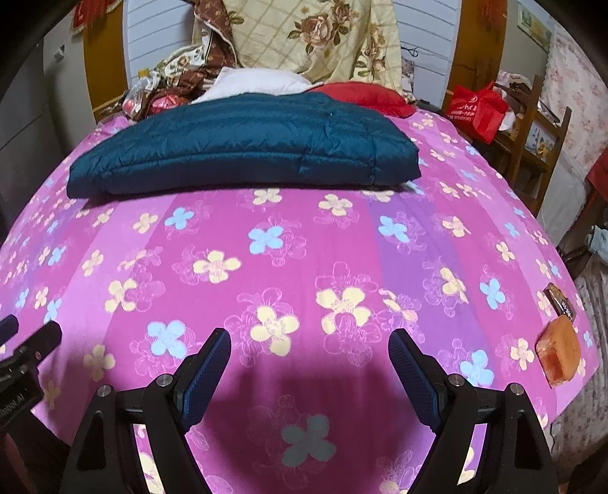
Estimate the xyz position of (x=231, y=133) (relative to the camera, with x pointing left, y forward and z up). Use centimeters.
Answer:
(8.9, 23.7, 16.3)

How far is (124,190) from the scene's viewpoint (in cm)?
25.5

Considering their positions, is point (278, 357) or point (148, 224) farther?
point (148, 224)

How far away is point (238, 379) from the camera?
148mm

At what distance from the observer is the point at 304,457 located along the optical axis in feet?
0.382

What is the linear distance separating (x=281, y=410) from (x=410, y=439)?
3.77 inches

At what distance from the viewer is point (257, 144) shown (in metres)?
0.241

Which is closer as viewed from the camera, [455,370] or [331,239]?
[455,370]

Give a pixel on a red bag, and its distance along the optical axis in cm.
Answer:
(477,108), 68.4 cm

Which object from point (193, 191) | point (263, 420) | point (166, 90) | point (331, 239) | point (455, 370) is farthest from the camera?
point (166, 90)

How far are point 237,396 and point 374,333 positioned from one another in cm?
11.3

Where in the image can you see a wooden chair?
[532,129]

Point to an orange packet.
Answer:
(560, 351)

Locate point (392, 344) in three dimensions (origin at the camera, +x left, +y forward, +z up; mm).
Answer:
(-43, 107, -37)

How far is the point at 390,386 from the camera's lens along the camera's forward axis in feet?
0.487

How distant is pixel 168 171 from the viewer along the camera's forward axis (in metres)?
0.246

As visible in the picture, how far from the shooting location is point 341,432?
128 millimetres

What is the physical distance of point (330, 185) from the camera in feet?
0.981

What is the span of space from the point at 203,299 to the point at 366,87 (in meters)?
0.763

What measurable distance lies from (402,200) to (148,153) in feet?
1.156
